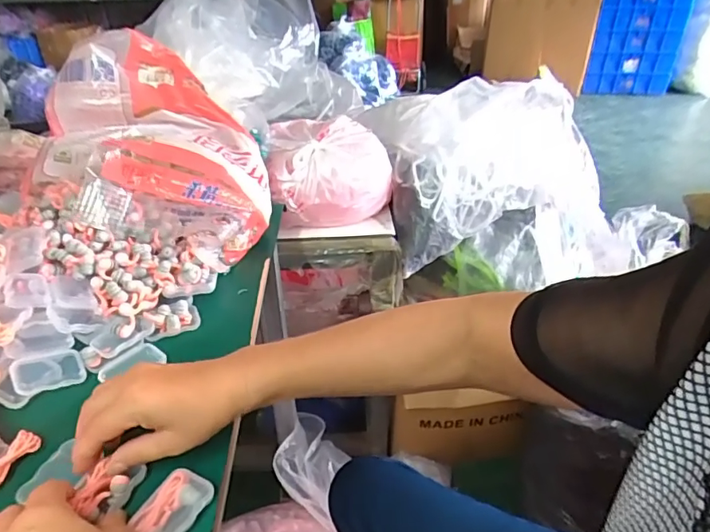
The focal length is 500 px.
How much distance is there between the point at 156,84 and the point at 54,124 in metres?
0.137

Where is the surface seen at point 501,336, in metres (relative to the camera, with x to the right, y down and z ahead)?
(0.112, 0.054, 0.385)

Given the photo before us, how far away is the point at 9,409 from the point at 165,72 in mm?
448

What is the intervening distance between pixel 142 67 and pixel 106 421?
0.496 metres

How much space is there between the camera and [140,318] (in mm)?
492

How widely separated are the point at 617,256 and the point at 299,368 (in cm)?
96.4

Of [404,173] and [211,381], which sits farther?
[404,173]

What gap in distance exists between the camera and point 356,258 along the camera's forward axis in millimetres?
816

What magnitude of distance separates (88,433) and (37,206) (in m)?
0.334

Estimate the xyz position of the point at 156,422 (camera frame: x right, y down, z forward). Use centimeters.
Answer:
(-13.7, 10.8, 33.7)

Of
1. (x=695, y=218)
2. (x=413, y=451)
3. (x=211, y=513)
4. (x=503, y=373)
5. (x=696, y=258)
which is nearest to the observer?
(x=696, y=258)

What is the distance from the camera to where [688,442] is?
266 millimetres

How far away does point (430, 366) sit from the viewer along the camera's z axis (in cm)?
39.3

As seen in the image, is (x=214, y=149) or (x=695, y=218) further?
(x=695, y=218)

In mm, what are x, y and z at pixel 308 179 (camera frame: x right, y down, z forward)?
(-72, -131, 759)

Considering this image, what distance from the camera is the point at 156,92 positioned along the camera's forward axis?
2.114 feet

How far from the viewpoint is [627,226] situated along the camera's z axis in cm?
107.2

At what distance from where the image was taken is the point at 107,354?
455 millimetres

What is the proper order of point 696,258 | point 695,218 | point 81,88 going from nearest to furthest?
point 696,258 < point 81,88 < point 695,218

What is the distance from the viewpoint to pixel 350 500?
0.554 metres

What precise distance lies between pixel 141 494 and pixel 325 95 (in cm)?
86.8

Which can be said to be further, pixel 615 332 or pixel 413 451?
pixel 413 451

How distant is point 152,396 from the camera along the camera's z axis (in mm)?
335
